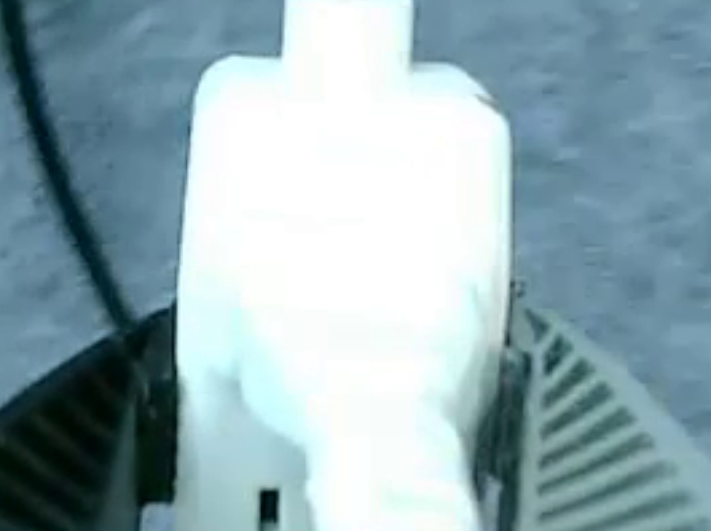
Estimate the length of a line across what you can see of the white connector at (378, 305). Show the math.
Physical size ≈ 3.3 cm
Edges: (177, 292), (507, 314)
Size in the image = sqrt((507 - 177)^2 + (314 - 292)^2) = 331 px
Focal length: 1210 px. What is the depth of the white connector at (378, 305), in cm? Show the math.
Distance from the camera = focal length * physical size / size in the image = 1210 * 3.3 / 331 = 12.1 cm
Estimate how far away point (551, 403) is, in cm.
11.0
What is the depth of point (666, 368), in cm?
19.6
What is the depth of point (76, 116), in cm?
20.7
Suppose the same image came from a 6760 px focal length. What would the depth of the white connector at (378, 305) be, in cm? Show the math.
Distance from the camera = focal length * physical size / size in the image = 6760 * 3.3 / 331 = 67.4 cm
